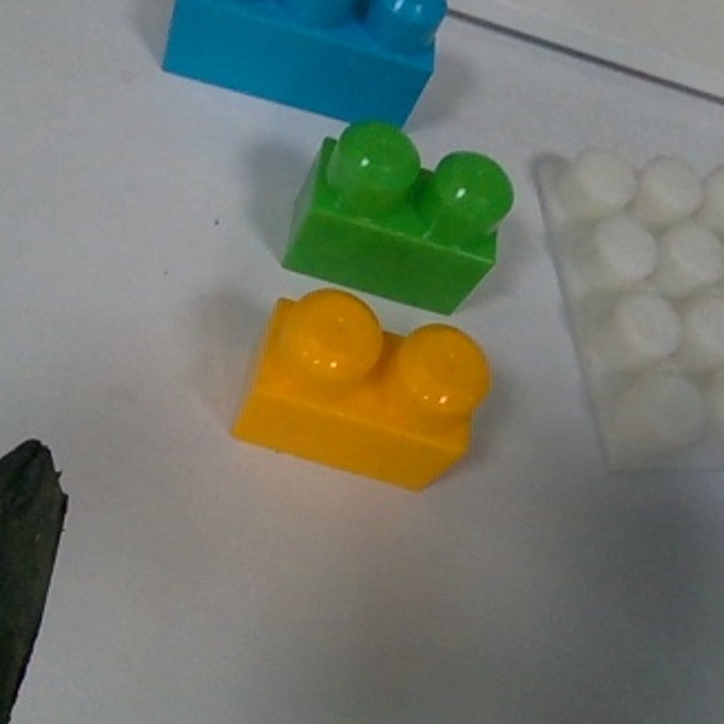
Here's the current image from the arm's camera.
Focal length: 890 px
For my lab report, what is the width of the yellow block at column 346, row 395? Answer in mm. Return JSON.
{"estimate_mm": 60}

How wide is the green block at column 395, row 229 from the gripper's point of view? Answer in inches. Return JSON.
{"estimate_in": 2.5}

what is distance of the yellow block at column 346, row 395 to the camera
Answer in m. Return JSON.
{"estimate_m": 0.241}

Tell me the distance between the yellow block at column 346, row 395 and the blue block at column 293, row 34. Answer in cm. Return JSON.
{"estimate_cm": 14.0}

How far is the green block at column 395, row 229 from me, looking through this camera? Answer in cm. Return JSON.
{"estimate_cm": 28.0}

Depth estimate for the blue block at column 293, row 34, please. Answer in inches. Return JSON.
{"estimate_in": 12.2}

